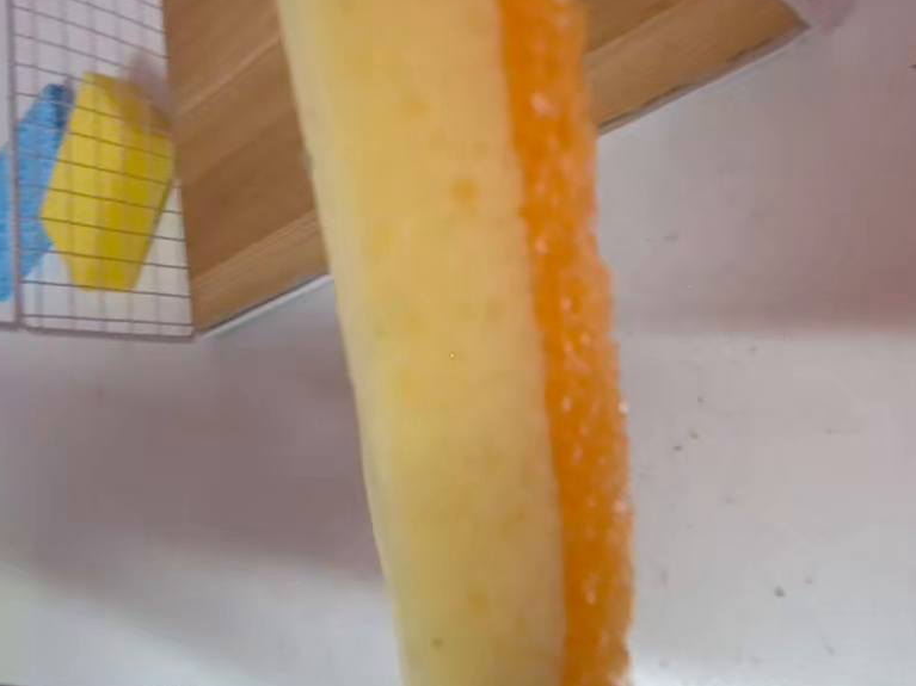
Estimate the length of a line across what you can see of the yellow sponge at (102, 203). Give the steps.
Actual size ≈ 9.7 cm
Opposite edges: (78, 284), (138, 89)
Size in pixels = √((138 - 78)² + (284 - 89)²) = 204 px
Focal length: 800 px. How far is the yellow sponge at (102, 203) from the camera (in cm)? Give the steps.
Depth = focal length × actual size / size in pixels = 800 × 9.7 / 204 = 38.0 cm
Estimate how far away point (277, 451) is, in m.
0.344
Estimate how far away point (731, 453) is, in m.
0.227
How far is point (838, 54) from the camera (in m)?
0.216
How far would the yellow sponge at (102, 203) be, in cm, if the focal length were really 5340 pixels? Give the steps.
Depth = focal length × actual size / size in pixels = 5340 × 9.7 / 204 = 253.9 cm
